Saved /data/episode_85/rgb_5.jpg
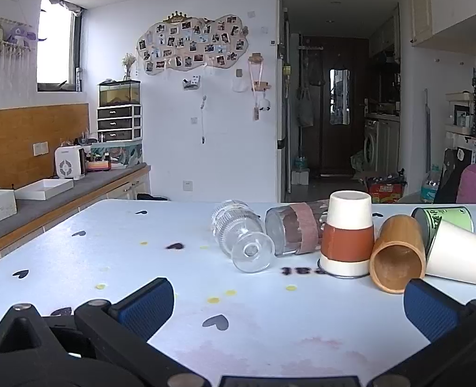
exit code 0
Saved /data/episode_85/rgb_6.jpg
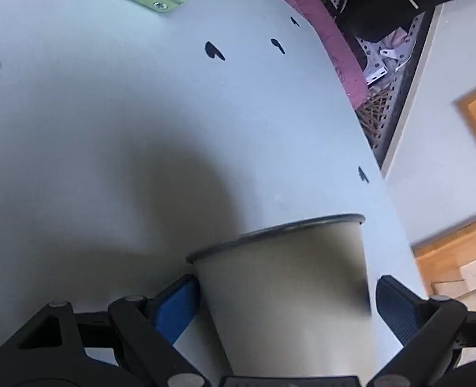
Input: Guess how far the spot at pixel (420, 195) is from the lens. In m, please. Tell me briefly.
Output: Somewhere near 0.61 m.
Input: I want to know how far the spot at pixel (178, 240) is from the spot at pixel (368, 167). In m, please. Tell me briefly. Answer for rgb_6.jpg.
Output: 0.37 m
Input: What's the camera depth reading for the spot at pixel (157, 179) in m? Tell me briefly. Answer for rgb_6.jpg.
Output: Depth: 0.18 m.
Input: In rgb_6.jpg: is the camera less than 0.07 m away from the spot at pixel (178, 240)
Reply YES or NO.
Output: NO.
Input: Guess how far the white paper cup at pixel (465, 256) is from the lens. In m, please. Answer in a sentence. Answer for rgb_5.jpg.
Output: It's about 0.36 m away.
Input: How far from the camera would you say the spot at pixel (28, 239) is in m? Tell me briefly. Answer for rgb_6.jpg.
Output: 0.12 m, roughly.
